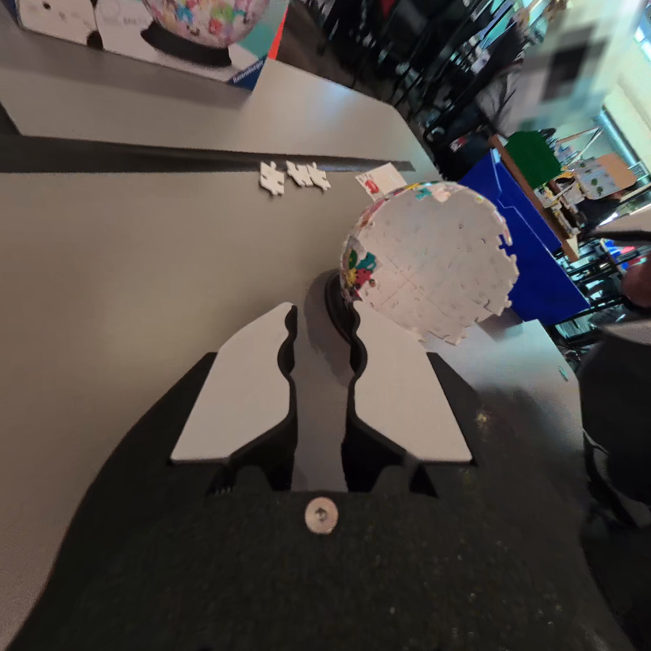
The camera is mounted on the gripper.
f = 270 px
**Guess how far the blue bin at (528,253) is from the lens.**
0.454 m.

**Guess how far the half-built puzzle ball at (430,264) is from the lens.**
0.185 m.

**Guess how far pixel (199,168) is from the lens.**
0.218 m.

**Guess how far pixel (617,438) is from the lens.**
0.345 m.

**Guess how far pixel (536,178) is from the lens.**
1.341 m.

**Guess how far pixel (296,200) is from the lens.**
0.276 m.

